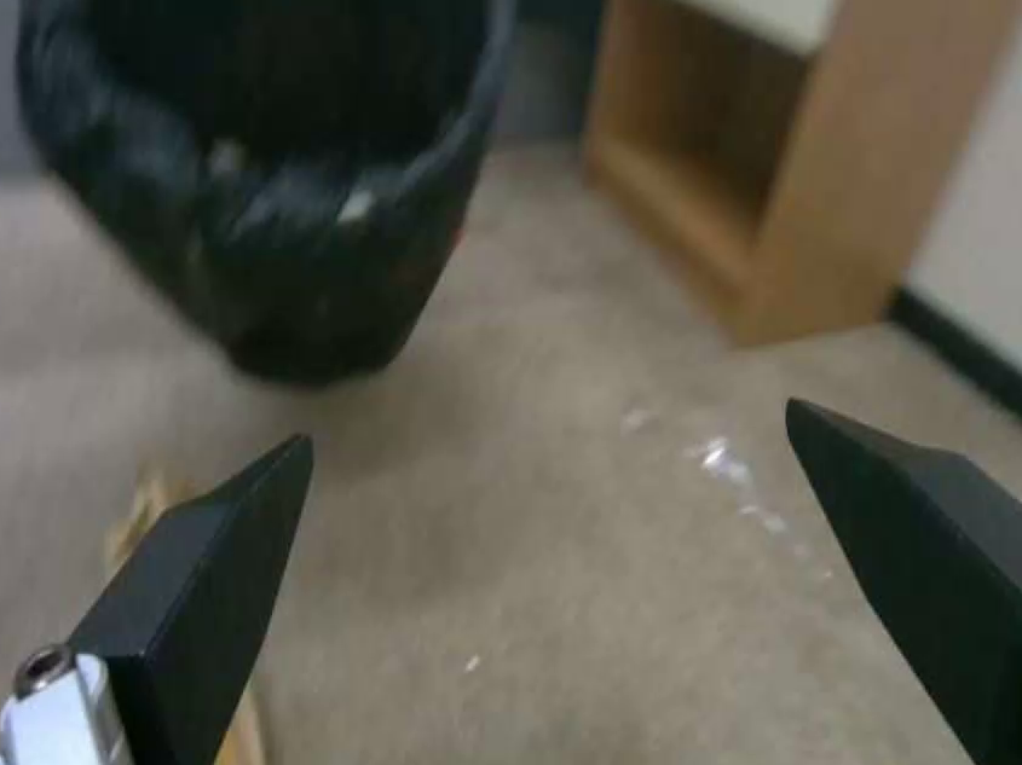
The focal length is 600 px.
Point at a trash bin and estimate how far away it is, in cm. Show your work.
Pixel: (264, 206)
Opposite edges: (44, 161), (481, 161)
Apparent size = 481 - 44 = 437 px
Physical size ≈ 21.1 cm
Distance = focal length · physical size / apparent size = 600 · 21.1 / 437 = 29.0 cm
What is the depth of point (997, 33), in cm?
70.2
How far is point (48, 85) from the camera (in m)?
0.270
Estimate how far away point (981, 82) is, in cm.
73.5
